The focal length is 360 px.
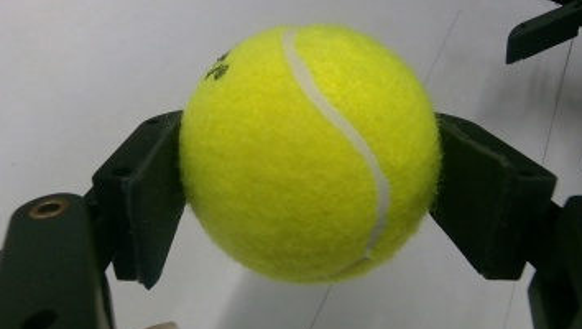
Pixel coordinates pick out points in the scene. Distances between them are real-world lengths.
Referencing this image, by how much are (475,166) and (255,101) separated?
5.7 cm

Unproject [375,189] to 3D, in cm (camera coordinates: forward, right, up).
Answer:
(6.3, 1.5, -0.4)

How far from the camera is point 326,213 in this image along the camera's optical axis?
0.205 feet

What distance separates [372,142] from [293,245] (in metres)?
0.02

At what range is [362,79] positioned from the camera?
0.06m

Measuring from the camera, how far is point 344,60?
0.06 metres

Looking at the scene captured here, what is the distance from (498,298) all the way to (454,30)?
21.1cm

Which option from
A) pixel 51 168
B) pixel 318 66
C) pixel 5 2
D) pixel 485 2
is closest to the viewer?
pixel 318 66

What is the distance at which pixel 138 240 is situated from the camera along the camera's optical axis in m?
0.07

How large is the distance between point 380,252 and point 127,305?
0.496 ft

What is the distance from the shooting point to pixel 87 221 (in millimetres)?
69

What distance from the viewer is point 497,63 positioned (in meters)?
0.29

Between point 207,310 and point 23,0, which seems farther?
point 23,0

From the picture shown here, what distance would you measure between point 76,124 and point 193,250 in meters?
0.11

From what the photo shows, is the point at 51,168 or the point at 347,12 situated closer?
the point at 51,168

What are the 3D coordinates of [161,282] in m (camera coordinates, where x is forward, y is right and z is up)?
(0.180, -0.066, -0.060)

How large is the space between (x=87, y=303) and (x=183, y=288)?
0.14 metres

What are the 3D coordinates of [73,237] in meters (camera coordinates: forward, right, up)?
(0.064, -0.040, -0.014)

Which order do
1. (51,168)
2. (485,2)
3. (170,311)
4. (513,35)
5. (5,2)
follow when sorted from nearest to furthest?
(170,311)
(51,168)
(513,35)
(5,2)
(485,2)

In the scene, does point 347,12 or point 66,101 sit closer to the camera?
point 66,101

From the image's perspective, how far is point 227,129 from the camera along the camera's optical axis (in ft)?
0.21

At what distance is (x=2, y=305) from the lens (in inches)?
1.99

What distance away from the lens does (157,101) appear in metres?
0.23
